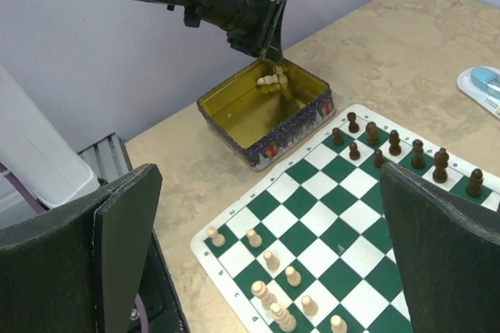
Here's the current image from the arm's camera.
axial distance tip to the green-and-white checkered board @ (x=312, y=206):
0.15 m
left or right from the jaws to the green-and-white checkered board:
right
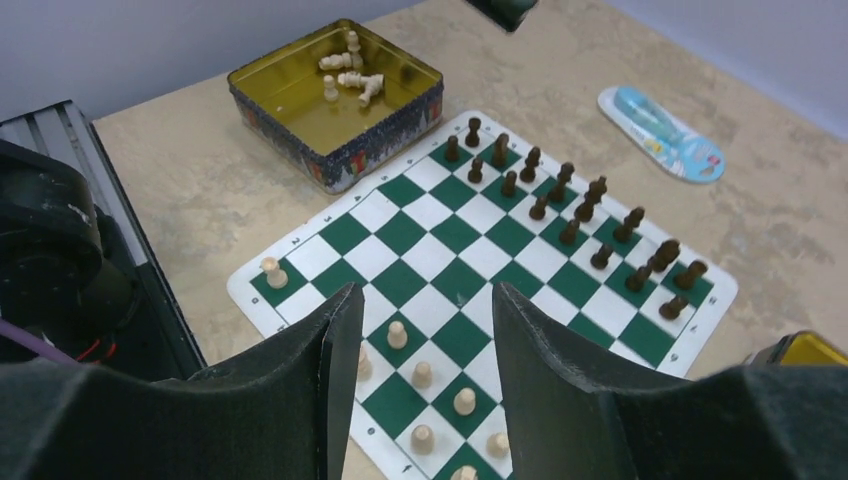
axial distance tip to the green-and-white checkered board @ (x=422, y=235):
0.18 m
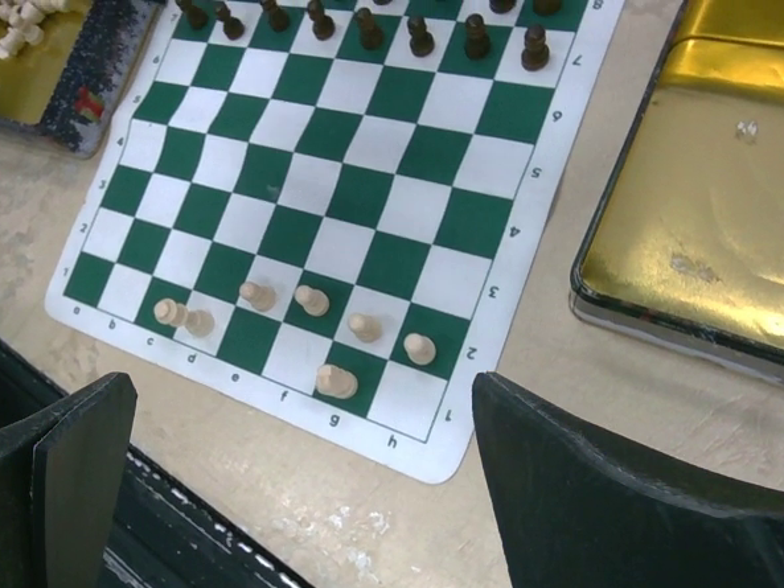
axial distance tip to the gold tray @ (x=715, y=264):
0.12 m
